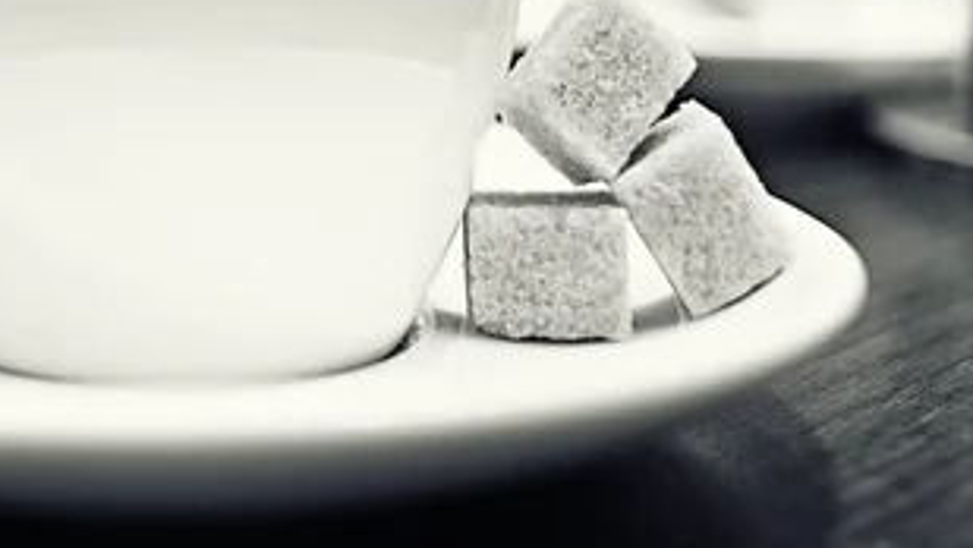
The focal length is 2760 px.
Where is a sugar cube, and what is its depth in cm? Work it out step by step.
Pixel: (703, 209)
Endpoints: (665, 121), (738, 297)
Size in the image = sqrt((738 - 665)**2 + (297 - 121)**2) = 191 px
Real size ~ 2.2 cm
Depth = focal length * real size / size in the image = 2760 * 2.2 / 191 = 31.8 cm
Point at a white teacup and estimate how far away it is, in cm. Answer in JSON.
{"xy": [118, 36], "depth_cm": 29.9}
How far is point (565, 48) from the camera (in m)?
0.335
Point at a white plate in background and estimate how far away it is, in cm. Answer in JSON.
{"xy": [763, 39], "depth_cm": 51.7}
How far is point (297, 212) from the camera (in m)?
0.305
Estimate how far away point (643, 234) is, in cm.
32.9
